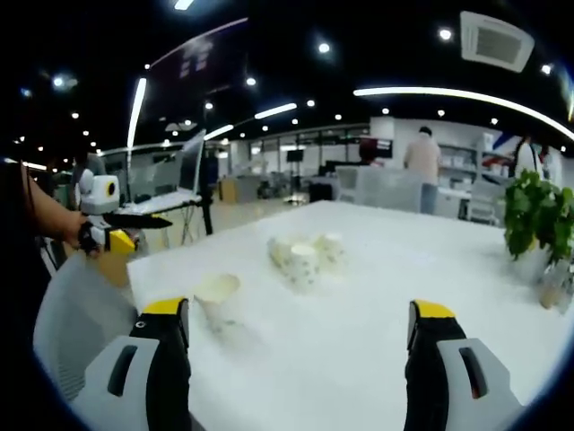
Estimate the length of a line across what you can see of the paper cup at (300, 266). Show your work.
Actual span ≈ 6.1 cm
Opposite edges: (287, 266), (318, 266)
Span in pixels = 318 − 287 = 31 px
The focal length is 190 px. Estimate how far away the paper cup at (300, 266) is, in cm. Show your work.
Distance from the camera = focal length × actual span / span in pixels = 190 × 6.1 / 31 = 37.4 cm
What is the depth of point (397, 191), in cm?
104.7
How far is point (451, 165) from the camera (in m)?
3.390
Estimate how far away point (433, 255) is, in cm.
46.0
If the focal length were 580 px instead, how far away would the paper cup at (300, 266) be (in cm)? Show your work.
Distance from the camera = focal length × actual span / span in pixels = 580 × 6.1 / 31 = 114.1 cm
